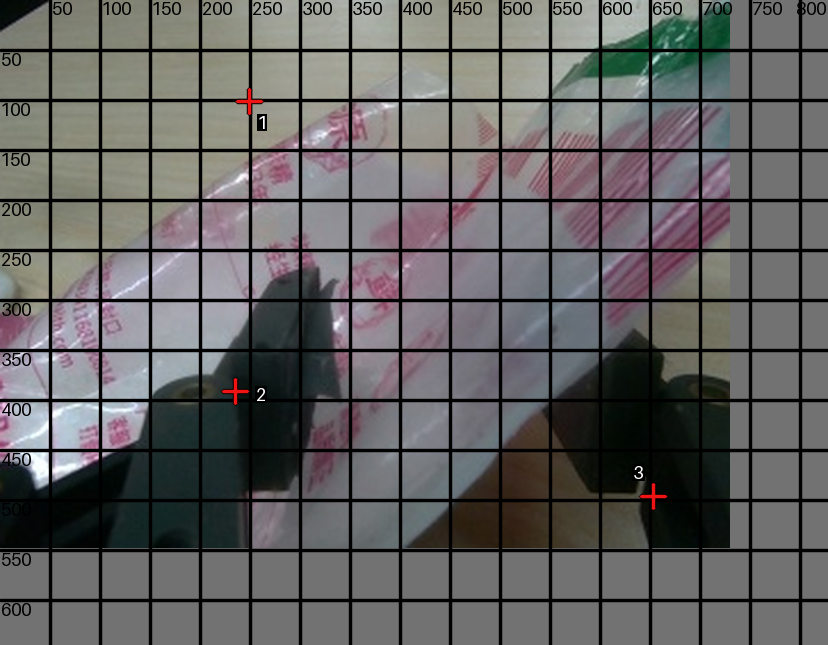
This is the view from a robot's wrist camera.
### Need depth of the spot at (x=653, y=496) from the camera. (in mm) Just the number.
67

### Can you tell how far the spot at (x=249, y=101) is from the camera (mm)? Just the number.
271

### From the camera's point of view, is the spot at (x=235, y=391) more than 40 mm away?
Yes

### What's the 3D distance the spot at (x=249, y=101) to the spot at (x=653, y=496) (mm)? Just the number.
260

